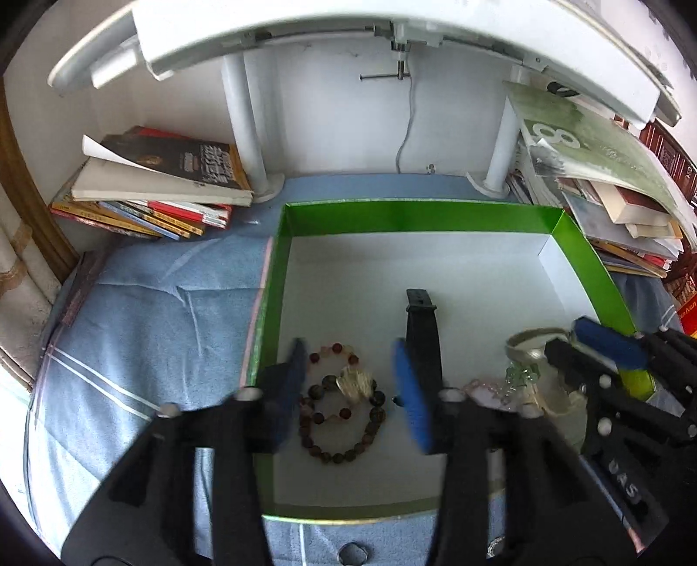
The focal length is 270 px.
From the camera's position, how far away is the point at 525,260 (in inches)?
9.84

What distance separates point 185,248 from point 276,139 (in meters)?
0.21

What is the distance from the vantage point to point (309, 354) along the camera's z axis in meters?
0.19

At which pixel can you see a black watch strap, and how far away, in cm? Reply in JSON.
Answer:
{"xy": [421, 330], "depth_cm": 17.3}

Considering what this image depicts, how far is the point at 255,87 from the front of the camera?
0.28m

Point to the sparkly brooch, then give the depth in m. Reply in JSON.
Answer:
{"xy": [356, 382], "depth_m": 0.169}

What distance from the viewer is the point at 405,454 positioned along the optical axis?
5.78 inches

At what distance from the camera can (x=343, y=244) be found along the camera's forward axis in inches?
9.02

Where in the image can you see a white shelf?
(392, 26)

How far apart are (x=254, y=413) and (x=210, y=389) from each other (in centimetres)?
14.0

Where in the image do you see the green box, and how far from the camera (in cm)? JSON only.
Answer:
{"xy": [417, 215], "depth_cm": 20.9}

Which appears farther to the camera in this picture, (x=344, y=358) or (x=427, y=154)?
(x=427, y=154)

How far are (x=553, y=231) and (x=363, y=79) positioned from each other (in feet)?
0.99

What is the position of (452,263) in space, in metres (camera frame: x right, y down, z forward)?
(0.100, -0.013, 0.245)

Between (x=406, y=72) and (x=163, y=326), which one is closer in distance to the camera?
(x=163, y=326)

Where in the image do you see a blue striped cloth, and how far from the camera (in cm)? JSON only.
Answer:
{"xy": [144, 330], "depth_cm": 20.7}

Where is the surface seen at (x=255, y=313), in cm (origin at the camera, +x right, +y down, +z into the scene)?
(-8.0, 3.2, 22.1)

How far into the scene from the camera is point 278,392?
0.08 meters

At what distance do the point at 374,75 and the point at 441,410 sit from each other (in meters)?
0.37

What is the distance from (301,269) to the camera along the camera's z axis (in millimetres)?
233

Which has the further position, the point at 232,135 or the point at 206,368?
the point at 232,135

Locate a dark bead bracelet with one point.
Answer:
(343,428)

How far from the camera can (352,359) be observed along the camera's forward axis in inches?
7.35
